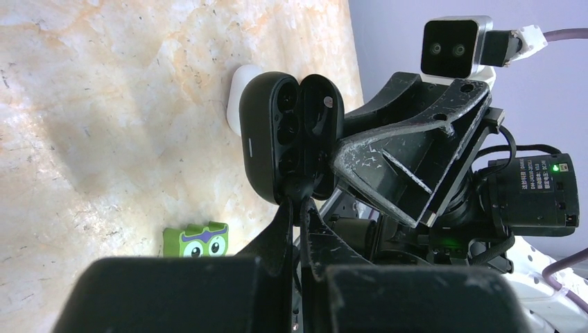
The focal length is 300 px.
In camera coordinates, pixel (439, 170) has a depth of 18 centimeters.
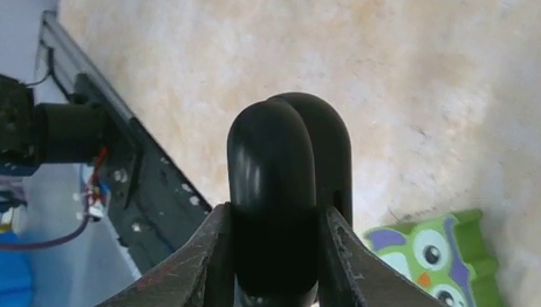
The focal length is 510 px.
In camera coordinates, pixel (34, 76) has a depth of 80 centimeters.
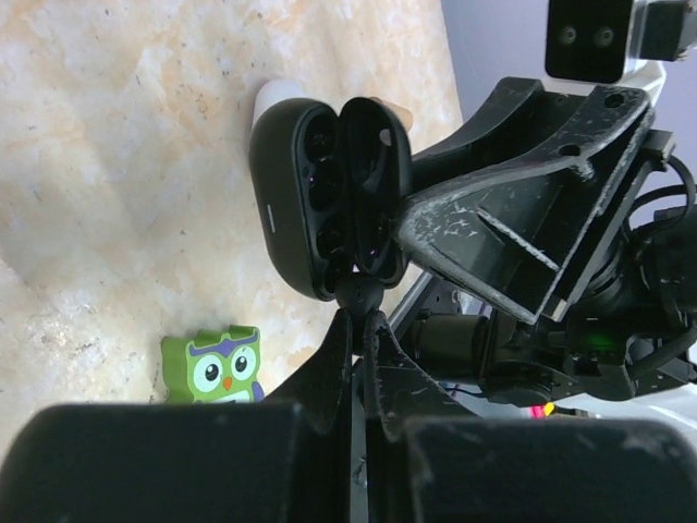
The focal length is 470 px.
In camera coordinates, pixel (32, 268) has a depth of 18 centimeters.
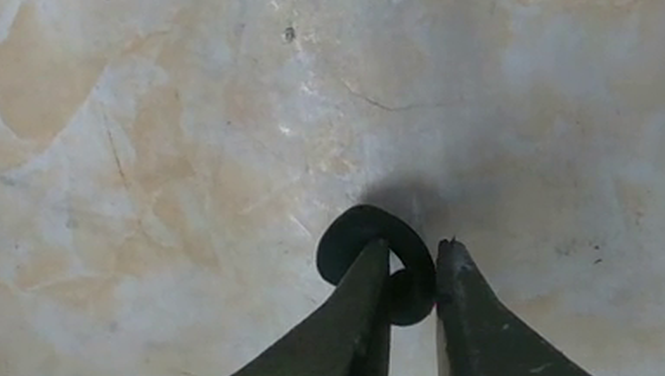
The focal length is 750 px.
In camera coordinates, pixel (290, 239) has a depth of 17 centimeters.
